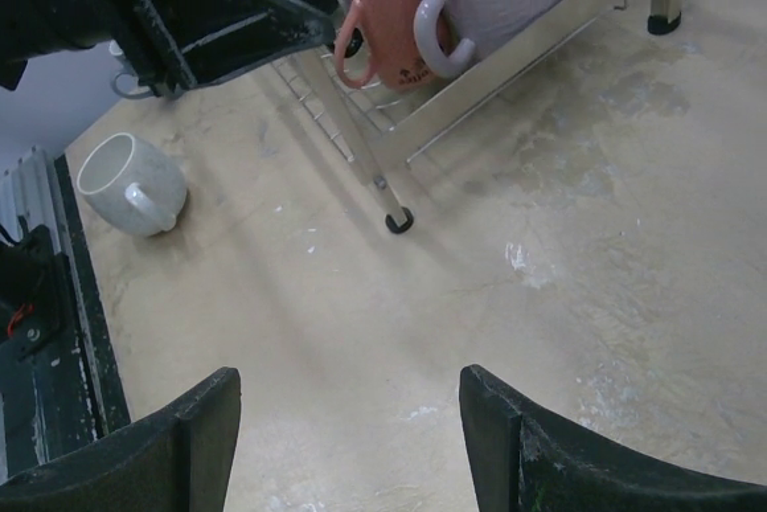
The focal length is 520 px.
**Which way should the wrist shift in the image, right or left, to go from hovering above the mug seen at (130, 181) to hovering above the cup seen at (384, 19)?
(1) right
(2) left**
(1)

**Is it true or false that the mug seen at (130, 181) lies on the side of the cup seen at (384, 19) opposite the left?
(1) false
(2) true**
(1)

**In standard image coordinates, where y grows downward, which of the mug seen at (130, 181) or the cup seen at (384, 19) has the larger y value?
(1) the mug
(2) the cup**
(1)

